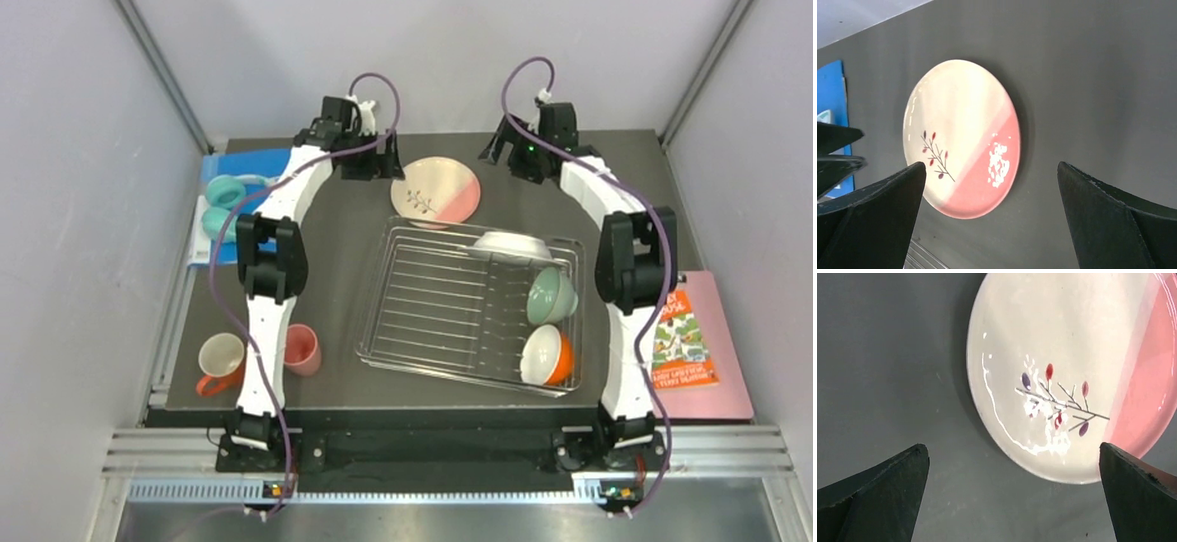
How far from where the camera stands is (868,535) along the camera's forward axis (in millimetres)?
90

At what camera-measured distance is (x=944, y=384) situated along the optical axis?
206 millimetres

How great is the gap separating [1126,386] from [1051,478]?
10.5 cm

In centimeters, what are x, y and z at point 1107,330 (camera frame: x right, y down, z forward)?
(9.1, -6.3, 23.8)

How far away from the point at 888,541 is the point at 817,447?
0.366ft

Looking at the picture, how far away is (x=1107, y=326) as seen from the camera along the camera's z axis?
0.778 ft

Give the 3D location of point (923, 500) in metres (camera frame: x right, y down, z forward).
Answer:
(-0.053, 0.067, 0.212)

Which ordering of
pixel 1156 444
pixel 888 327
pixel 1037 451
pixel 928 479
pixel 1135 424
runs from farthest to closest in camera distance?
1. pixel 1156 444
2. pixel 1135 424
3. pixel 1037 451
4. pixel 928 479
5. pixel 888 327

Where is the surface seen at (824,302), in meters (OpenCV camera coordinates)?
(-0.101, -0.062, 0.177)

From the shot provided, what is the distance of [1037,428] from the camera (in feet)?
0.75

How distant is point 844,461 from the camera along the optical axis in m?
0.19

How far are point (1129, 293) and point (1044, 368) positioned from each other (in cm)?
9.7

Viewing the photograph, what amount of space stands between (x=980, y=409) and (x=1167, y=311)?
18.8cm

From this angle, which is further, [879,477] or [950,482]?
[950,482]

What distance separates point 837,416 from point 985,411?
0.312ft

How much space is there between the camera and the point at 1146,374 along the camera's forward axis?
257 mm

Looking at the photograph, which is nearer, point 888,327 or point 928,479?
point 888,327

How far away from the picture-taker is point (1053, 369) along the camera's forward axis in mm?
227

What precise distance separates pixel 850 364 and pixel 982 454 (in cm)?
10.7

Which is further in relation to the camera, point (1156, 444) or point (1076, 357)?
point (1156, 444)

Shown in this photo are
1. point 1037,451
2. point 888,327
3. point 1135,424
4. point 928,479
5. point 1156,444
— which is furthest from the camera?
point 1156,444

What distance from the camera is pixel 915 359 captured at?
0.648 feet

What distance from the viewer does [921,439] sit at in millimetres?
206
